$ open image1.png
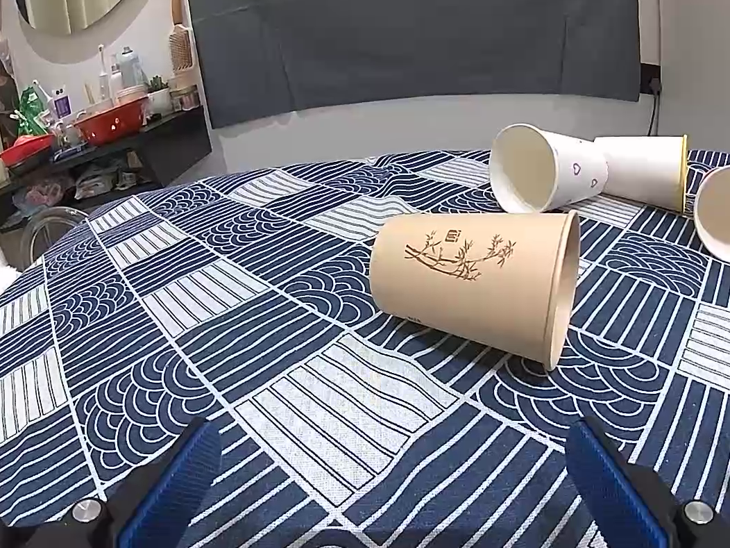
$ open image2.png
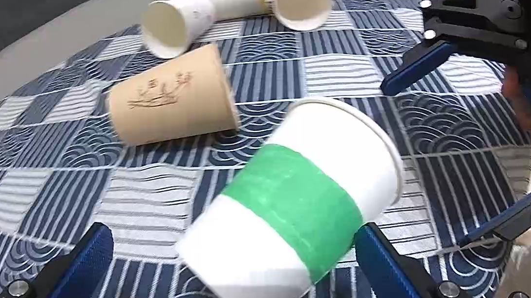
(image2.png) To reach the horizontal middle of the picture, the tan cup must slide right.
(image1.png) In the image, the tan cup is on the right.
